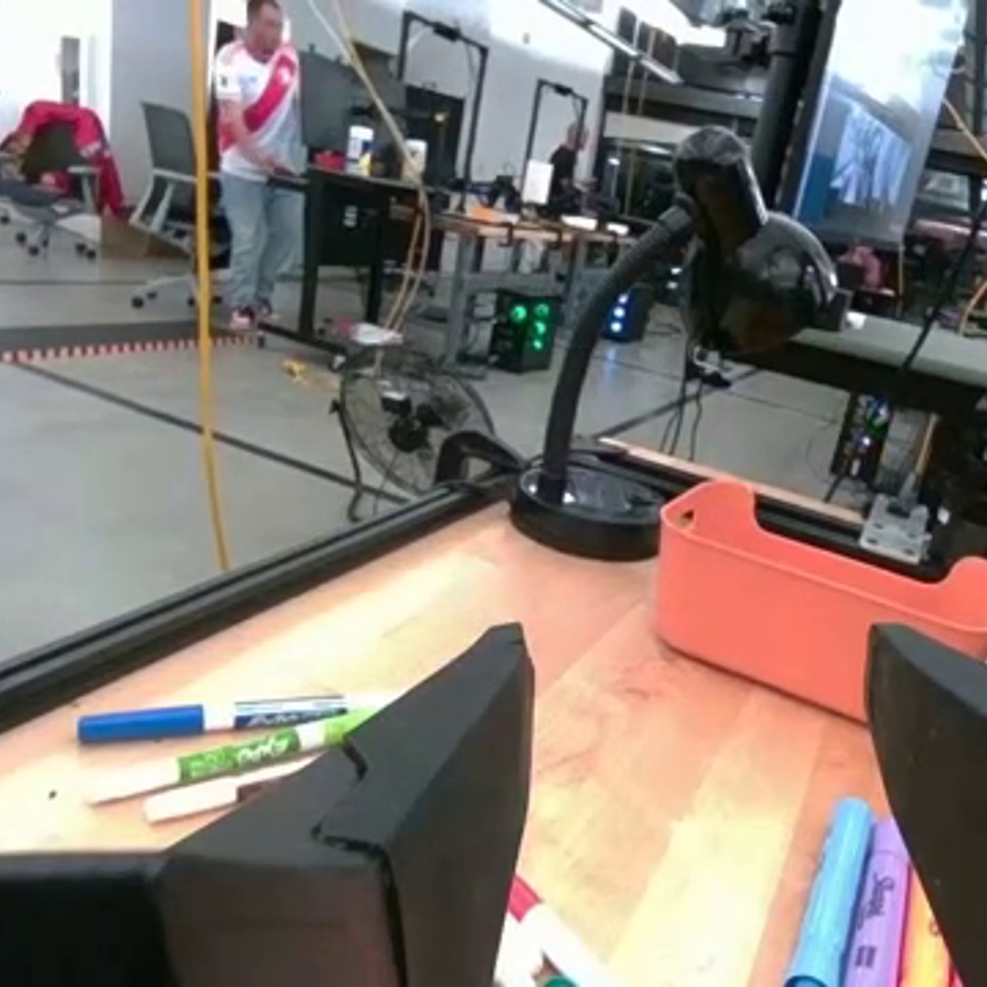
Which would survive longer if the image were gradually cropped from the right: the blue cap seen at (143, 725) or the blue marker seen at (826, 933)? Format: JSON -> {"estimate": "the blue cap"}
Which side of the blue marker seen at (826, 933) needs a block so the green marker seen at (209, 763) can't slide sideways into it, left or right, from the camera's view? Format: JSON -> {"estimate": "left"}
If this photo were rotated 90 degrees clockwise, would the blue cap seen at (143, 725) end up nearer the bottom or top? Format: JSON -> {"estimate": "top"}
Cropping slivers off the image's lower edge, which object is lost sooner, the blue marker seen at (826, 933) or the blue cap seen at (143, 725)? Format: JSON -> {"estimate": "the blue marker"}
